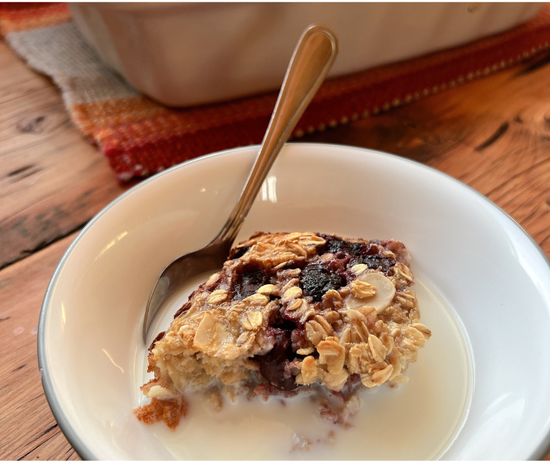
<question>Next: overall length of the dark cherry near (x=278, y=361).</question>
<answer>2.0 cm</answer>
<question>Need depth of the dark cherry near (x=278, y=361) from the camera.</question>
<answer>19.4 cm</answer>
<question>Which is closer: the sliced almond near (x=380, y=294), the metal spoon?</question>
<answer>the sliced almond</answer>
